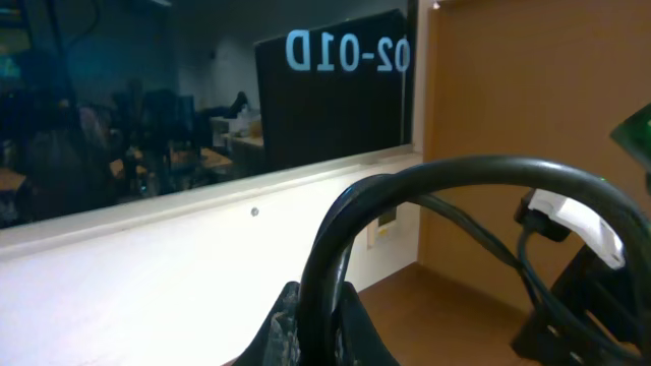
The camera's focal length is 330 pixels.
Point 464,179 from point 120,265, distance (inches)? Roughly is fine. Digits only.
25
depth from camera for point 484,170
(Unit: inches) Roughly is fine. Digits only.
3
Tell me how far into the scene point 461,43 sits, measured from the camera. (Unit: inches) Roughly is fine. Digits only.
34
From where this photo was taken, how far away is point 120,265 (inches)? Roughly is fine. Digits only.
22
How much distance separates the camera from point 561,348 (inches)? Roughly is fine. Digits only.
10
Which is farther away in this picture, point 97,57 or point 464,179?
point 97,57
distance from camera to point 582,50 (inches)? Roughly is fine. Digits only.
27
